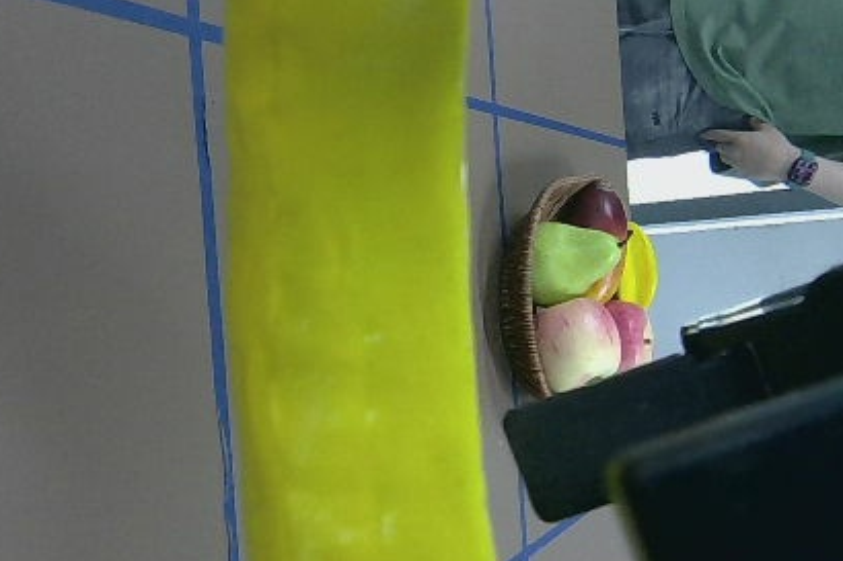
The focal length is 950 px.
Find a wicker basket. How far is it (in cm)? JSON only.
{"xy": [517, 268], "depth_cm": 81.8}
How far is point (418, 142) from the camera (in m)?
0.134
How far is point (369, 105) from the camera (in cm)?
13.1
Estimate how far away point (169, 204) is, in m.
0.492
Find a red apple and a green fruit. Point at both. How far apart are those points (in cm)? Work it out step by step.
Red apple: pixel (580, 350), depth ≈ 81.7 cm
Green fruit: pixel (570, 257), depth ≈ 81.3 cm
Offset in the image plane ≈ 8.0 cm
Depth offset = 81.7 − 81.3 = 0.4 cm
Total distance = √(offset in the image plane² + depth offset²) = √(8.0² + 0.4²) = 8.0 cm
